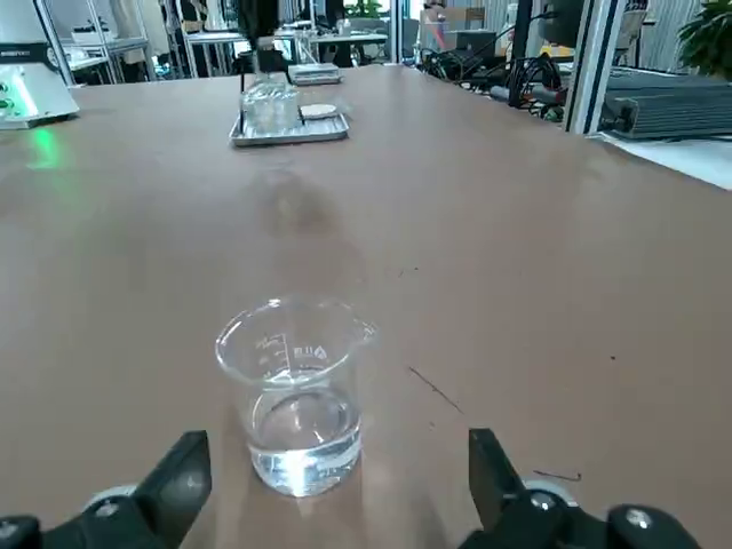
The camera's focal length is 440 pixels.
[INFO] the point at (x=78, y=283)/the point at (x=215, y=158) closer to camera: point at (x=78, y=283)
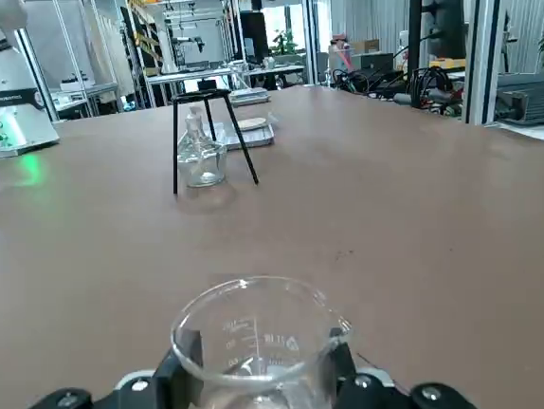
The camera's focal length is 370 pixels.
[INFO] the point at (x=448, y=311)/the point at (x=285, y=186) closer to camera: point at (x=448, y=311)
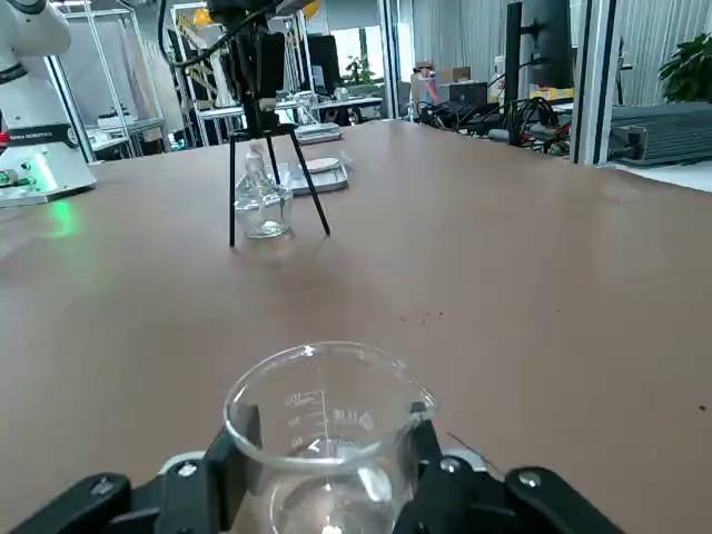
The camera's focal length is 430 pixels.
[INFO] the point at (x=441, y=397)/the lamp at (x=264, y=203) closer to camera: point at (x=441, y=397)
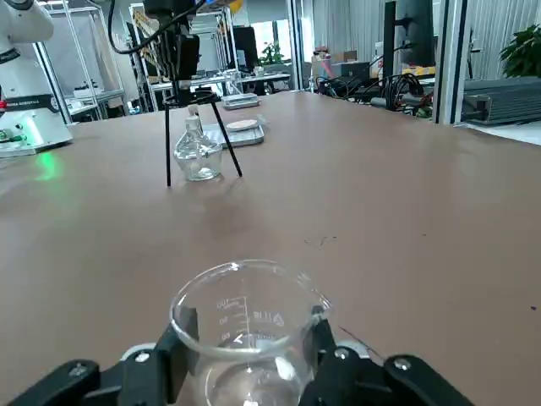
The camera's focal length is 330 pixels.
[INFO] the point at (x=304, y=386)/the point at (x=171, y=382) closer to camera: point at (x=171, y=382)
